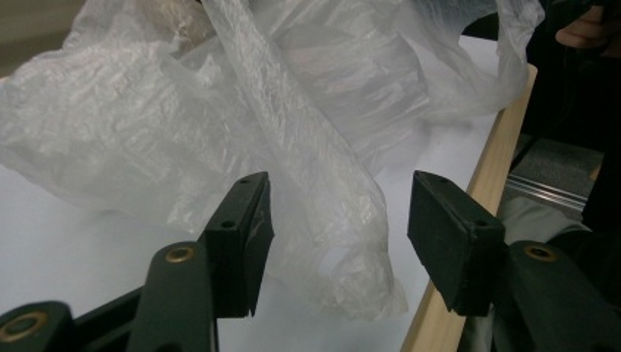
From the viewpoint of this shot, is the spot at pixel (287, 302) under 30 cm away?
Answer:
yep
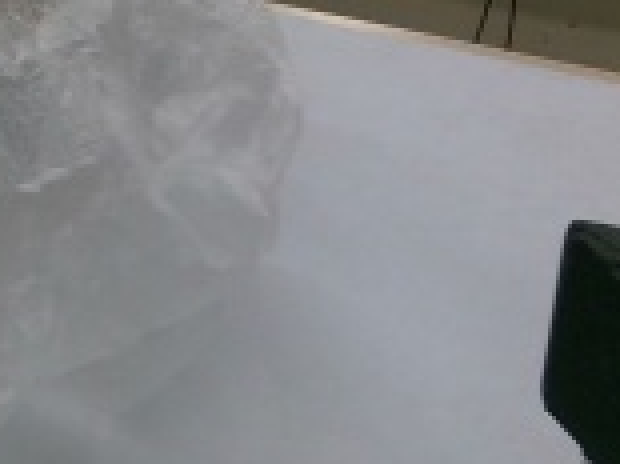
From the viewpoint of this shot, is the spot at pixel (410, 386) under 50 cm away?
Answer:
yep
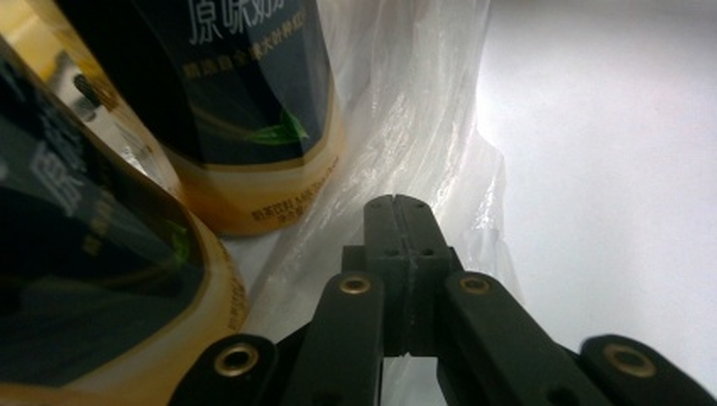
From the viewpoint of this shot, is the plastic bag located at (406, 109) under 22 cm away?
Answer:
yep
